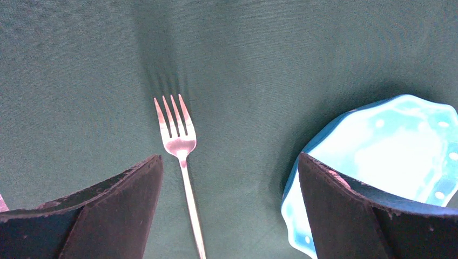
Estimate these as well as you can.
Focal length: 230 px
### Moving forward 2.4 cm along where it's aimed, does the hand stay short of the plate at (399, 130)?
Yes

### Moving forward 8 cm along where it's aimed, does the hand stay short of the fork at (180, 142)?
No

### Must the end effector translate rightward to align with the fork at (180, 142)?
No

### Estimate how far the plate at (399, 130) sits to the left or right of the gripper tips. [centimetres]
For the fingers to line up with the plate at (399, 130), the hand should shift 16.2 cm right.

